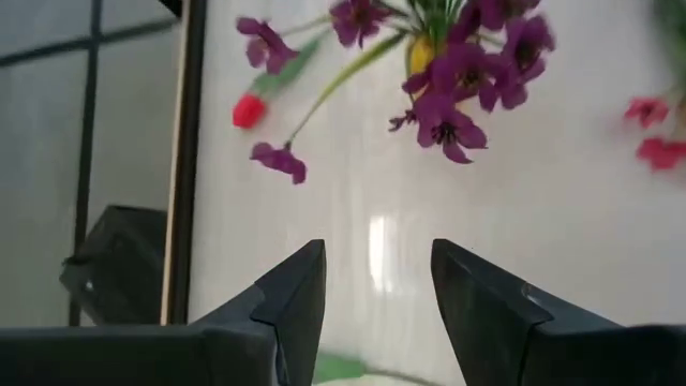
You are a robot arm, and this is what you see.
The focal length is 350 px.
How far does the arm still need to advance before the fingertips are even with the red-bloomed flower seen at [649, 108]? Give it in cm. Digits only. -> 26.1
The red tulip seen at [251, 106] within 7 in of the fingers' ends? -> no
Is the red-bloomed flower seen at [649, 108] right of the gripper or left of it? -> right
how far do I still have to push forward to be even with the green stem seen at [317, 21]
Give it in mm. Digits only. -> 421
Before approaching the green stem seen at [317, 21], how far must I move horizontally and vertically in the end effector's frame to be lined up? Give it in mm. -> left: 50 / up: 117
